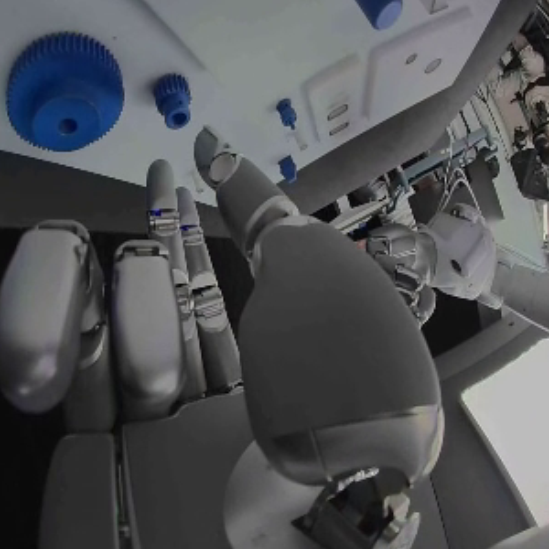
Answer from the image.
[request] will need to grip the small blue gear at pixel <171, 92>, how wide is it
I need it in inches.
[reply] about 0.7 inches
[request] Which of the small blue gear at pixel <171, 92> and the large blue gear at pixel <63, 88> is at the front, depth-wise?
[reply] the large blue gear
